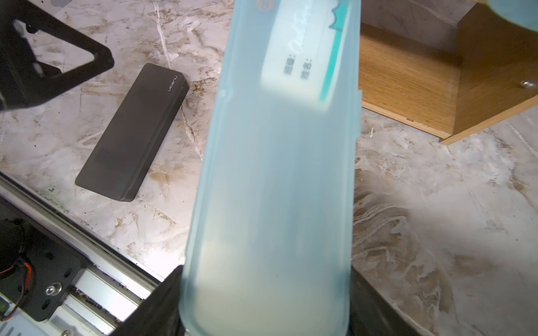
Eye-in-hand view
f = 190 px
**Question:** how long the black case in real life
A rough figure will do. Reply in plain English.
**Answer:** I make the black case about 194 millimetres.

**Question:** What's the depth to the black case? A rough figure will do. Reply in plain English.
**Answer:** I'd say 249 millimetres.

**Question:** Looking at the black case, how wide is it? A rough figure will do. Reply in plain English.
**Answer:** 75 millimetres, roughly.

